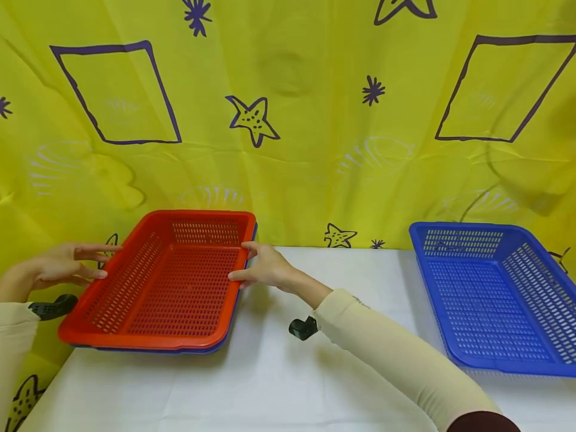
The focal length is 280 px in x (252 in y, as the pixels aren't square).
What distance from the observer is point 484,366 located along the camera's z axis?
400mm

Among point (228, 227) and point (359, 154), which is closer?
point (359, 154)

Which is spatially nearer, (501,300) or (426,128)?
(426,128)

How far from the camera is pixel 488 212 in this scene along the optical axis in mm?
601

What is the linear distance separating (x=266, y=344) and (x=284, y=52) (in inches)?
21.60

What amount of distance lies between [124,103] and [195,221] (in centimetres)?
30.8

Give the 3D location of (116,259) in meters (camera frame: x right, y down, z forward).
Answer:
(-0.334, 0.095, 0.568)

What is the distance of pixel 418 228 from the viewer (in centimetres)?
63.6

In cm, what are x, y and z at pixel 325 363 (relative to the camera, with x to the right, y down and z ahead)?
(6.8, 29.6, 51.0)

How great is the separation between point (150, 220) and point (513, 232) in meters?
0.826

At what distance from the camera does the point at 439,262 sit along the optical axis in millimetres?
666

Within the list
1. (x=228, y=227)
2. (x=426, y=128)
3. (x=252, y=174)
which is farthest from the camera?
(x=228, y=227)

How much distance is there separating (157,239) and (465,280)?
72.6 cm

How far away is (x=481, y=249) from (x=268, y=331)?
21.05 inches

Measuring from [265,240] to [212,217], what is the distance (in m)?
0.147

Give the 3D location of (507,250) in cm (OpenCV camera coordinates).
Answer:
(50.9, 8.9, 63.2)

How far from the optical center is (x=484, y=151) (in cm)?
51.2

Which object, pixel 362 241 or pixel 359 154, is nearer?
pixel 359 154

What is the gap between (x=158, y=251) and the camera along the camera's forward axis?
695 mm

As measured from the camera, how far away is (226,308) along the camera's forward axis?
1.565 feet

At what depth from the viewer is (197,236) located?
28.34 inches

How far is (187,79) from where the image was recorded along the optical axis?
1.539 ft

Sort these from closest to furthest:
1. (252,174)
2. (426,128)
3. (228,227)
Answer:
(426,128), (252,174), (228,227)
